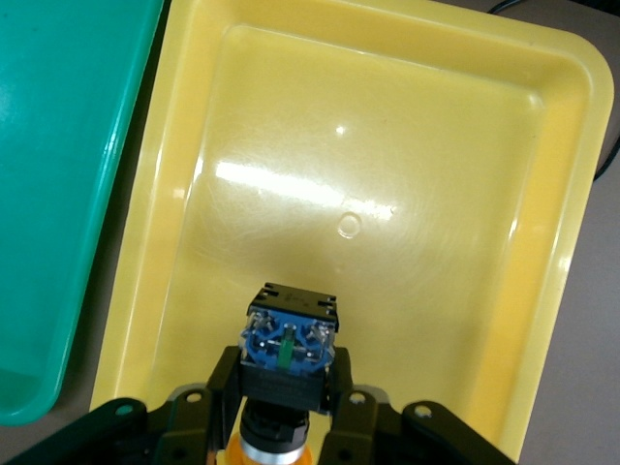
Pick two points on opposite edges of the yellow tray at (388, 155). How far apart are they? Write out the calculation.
Physical size ≈ 26.3 cm
Opposite edges: (136, 179), (568, 263)
Size in the image = sqrt((568 - 136)^2 + (263 - 179)^2) = 440 px
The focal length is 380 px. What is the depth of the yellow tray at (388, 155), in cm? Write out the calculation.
Distance from the camera = focal length * physical size / size in the image = 380 * 26.3 / 440 = 22.7 cm
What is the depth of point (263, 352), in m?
0.14
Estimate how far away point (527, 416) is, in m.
0.23
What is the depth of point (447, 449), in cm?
9.3
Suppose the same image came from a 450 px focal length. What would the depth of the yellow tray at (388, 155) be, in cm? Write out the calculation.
Distance from the camera = focal length * physical size / size in the image = 450 * 26.3 / 440 = 26.9 cm
